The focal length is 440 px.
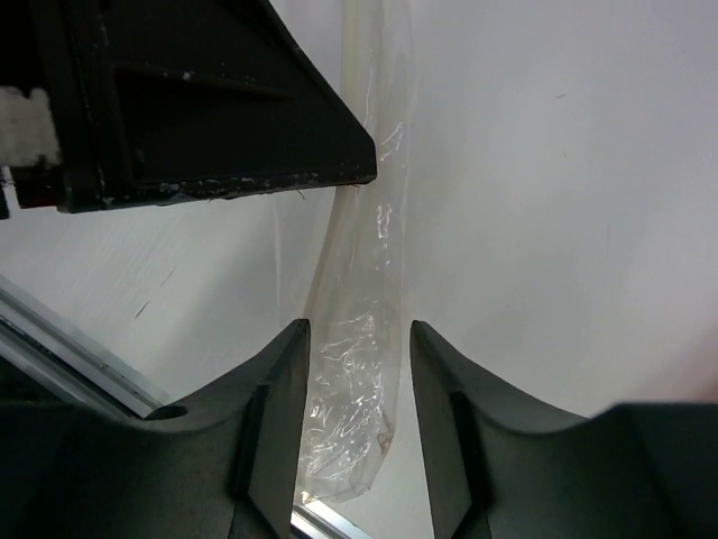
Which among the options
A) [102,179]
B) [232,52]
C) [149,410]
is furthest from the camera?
[149,410]

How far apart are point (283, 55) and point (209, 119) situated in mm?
29

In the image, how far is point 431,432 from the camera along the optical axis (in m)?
0.11

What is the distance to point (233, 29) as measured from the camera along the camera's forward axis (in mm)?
101

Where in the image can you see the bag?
(365, 383)

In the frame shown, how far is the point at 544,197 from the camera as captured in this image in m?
0.37

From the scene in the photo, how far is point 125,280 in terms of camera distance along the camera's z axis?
14.13 inches

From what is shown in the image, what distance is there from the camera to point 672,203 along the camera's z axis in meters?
0.37

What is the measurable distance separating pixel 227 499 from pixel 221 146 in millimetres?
73

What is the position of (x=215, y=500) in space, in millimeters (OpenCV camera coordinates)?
(-21, 31, 61)

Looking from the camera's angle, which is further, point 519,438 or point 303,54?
point 303,54

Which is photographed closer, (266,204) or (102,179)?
(102,179)

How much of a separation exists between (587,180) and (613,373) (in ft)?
0.53

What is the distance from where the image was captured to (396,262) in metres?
0.36

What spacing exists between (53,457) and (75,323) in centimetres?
38.9

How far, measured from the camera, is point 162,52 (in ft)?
0.29

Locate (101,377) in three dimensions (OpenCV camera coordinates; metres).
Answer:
(-0.213, 0.084, 0.354)

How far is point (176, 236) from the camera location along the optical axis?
36.2cm
